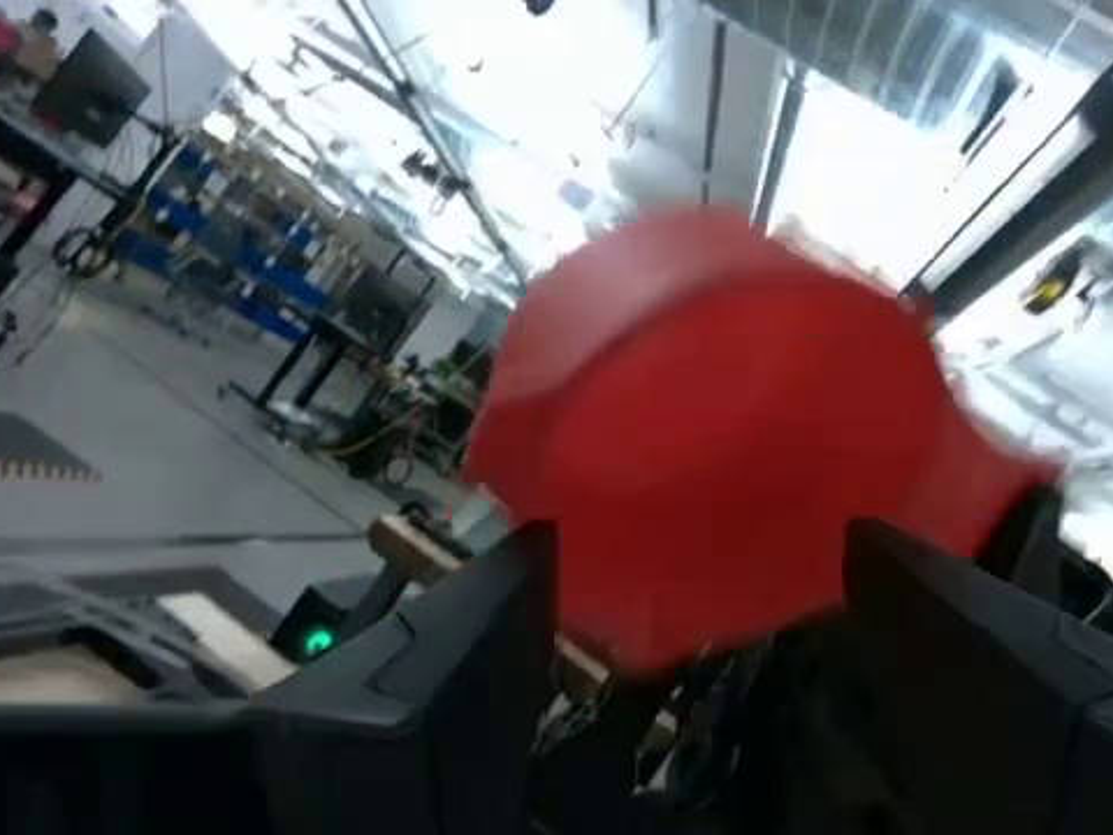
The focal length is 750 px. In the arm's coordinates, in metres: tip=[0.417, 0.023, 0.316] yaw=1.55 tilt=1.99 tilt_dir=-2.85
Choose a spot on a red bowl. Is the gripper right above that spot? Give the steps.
Red bowl: pixel (706, 418)
Spot straight below the gripper: (712, 554)
Gap right in the picture ~ -0.012 m
Gap up in the picture ~ 0.007 m
Picture right, in the arm's axes = (cos(yaw), sin(yaw)) = (cos(1.55), sin(1.55)) = (0.021, 1.000)
Picture up, in the arm's axes = (-sin(yaw), cos(yaw)) = (-1.000, 0.021)
Move = gap right * picture right + gap up * picture up = -0.012 * (0.021, 1.000) + 0.007 * (-1.000, 0.021) = (-0.007, -0.012) m
New position = tip + move = (0.417, 0.023) + (-0.007, -0.012) = (0.410, 0.011) m
Length of the move = sqrt((-0.007)**2 + (-0.012)**2) = 0.014 m
Lined up (within 0.02 m)? 0.014 < 0.02, so yes
